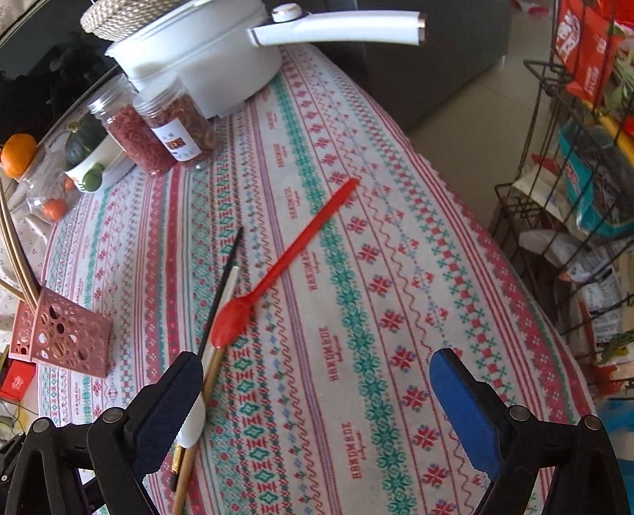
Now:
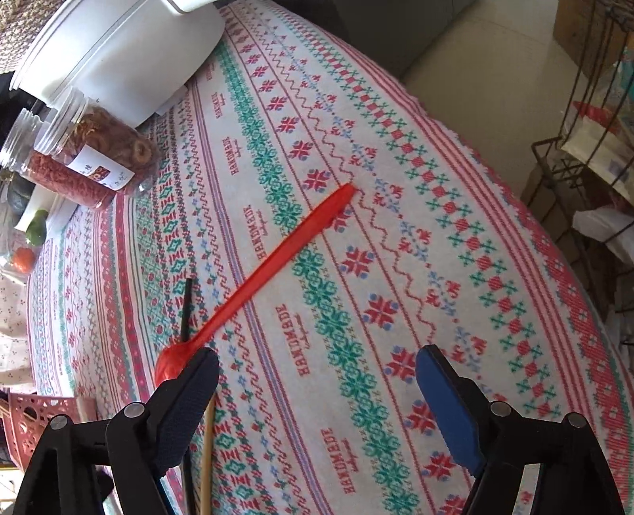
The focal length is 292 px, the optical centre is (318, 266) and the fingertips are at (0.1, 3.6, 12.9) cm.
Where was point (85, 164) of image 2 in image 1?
[170, 132]
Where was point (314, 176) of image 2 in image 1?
[336, 175]
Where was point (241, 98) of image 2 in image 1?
[290, 119]
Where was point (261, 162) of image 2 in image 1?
[300, 163]
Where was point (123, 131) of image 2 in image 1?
[200, 119]
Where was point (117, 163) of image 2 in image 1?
[193, 139]
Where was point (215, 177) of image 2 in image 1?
[265, 167]
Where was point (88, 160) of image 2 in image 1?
[174, 130]
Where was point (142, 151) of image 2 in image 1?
[210, 139]
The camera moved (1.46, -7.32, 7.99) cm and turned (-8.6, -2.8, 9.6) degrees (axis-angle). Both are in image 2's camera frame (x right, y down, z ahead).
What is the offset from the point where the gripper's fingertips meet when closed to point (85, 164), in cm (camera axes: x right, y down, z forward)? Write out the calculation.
In image 1: (170, 132)
Lens distortion: too large to triangulate
Depth ≈ 16.8 cm
Right of the camera ≈ -18.7 cm
Down from the camera ≈ -8.2 cm
From the fingertips = (right, down, depth) - fingertips = (-18.7, -8.2, 16.8) - (0.1, 3.6, 12.9) = (-18.8, -11.8, 3.9) cm
Between the fingers? no
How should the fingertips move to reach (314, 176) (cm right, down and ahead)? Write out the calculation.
In image 1: (336, 175)
Lens distortion: small
Corrected for the turn = (336, 175) rotated by (8.6, 2.8, -9.6) degrees = (332, 121)
Parallax in y = 121 - 176 = -55 px
Pixels from centre = 121 - 266 = -145 px
Depth = (focal length * move down - pixels from centre * move ahead) / parallax = (292 * (-7.32) - (-145) * 7.99) / (-55) = (-2137.44 - (-1158.55)) / (-55) = -978.89 / (-55) = 17.8 cm
Right of the camera ≈ -0.3 cm
Down from the camera ≈ -5.7 cm
From the fingertips = (right, down, depth) - fingertips = (-0.3, -5.7, 17.8) - (0.1, 3.6, 12.9) = (-0.4, -9.3, 4.9) cm
Between the fingers? no
